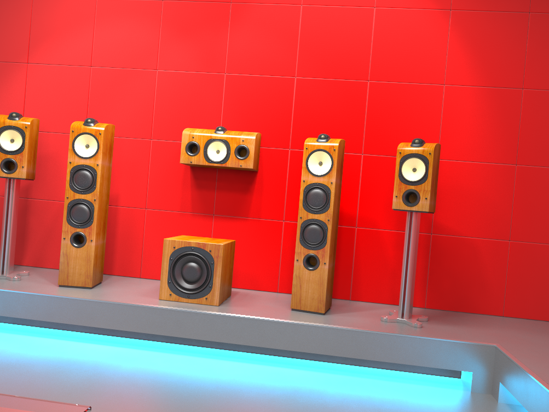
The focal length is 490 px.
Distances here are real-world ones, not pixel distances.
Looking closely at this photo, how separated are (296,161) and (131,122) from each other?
4.03 feet

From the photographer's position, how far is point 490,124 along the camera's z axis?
126 inches

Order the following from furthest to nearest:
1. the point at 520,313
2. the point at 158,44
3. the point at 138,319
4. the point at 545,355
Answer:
the point at 158,44
the point at 520,313
the point at 138,319
the point at 545,355

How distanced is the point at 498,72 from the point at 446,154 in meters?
0.63

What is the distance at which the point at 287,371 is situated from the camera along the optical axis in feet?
8.31

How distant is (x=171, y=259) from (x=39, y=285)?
0.87 metres

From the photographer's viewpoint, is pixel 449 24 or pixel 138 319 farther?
pixel 449 24

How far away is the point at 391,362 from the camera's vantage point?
8.87ft

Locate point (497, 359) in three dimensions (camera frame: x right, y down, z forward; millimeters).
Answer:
(1104, 759, 2399)

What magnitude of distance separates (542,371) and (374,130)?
178cm

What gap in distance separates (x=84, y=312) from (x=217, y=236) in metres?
1.04

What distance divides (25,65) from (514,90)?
346 centimetres

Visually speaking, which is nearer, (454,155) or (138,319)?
(138,319)

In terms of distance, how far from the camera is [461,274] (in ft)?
10.6

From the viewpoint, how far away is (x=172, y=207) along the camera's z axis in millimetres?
3466

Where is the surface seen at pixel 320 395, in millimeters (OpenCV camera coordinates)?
(213, 878, 2247)

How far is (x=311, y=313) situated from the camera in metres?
2.82

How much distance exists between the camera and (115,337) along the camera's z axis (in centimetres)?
288

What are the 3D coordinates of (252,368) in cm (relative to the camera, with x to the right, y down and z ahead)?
(-11, 85, 253)

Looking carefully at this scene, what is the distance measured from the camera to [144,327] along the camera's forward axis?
8.75 feet

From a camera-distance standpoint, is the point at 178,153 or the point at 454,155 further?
the point at 178,153

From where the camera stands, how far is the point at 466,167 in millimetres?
3226

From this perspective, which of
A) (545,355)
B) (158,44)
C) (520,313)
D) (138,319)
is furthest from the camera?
(158,44)
